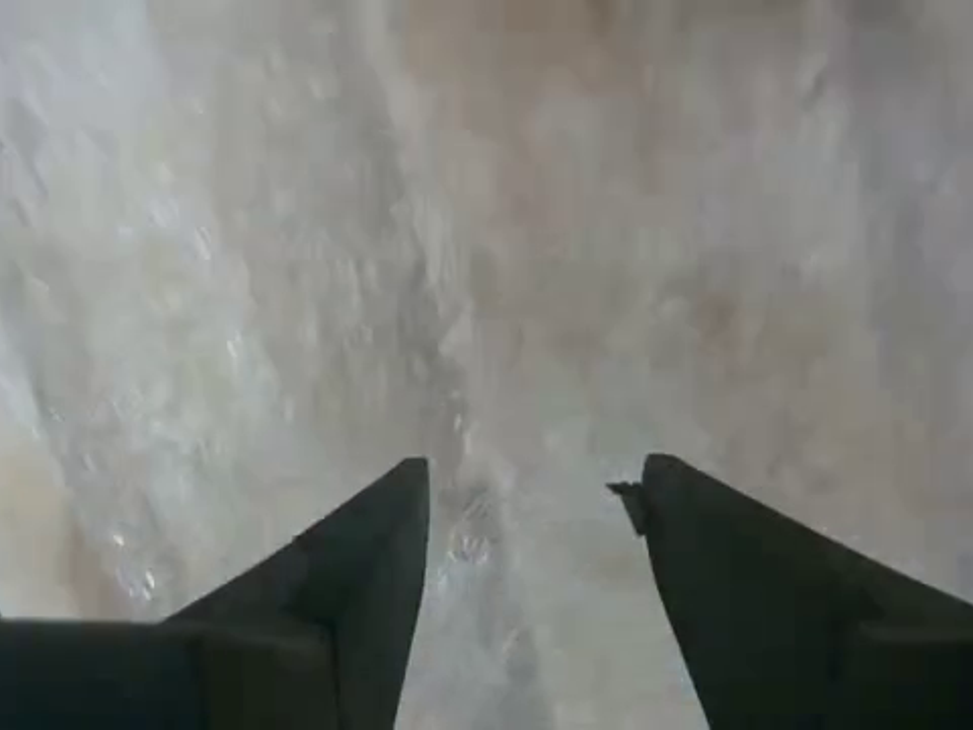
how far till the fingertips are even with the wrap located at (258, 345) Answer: Approximately 53 mm.
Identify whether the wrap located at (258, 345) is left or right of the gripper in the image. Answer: Going by the photo, left.
